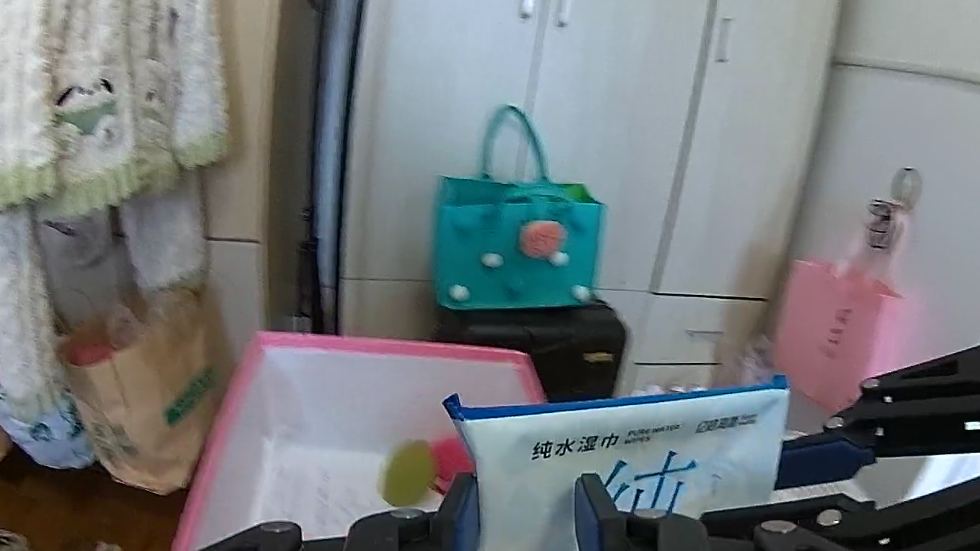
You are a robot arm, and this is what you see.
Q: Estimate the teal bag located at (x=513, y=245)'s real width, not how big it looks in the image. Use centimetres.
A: approximately 29.0 cm
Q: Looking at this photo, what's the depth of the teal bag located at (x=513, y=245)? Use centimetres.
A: approximately 100.3 cm
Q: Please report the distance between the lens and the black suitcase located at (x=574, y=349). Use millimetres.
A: approximately 1083 mm
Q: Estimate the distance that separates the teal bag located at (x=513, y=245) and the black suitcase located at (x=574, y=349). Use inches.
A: approximately 8.8 in
